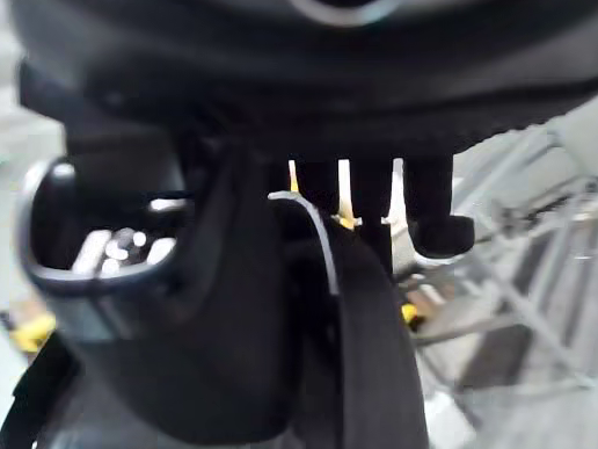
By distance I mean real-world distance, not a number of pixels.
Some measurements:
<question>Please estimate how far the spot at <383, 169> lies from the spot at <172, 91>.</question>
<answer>It's about 9 cm.</answer>
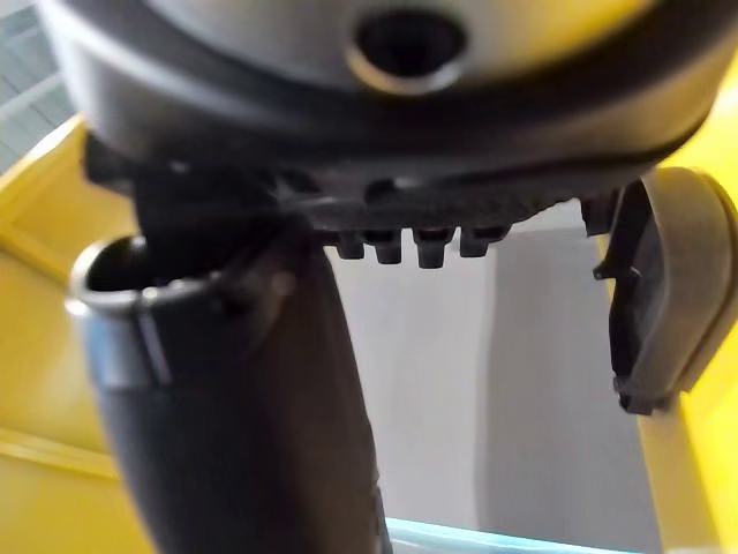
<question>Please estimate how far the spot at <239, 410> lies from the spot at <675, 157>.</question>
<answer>It's about 27 cm.</answer>
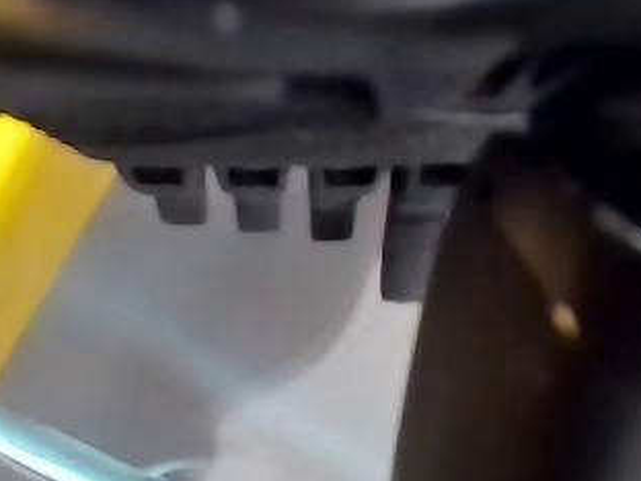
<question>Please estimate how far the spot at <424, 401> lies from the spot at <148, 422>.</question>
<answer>It's about 53 cm.</answer>
